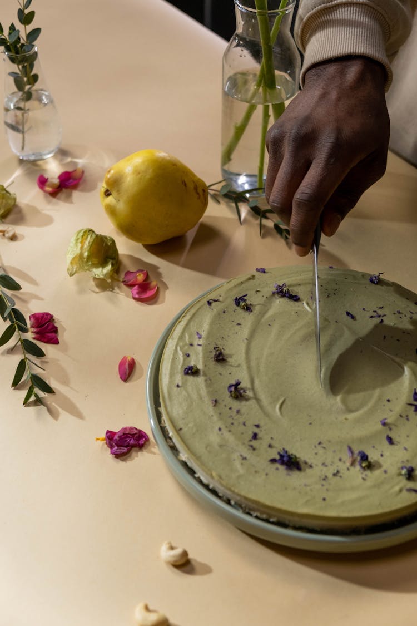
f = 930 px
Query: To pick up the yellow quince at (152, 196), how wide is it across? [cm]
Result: approximately 8.3 cm
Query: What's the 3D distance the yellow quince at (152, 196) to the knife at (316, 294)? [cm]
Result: approximately 17.9 cm
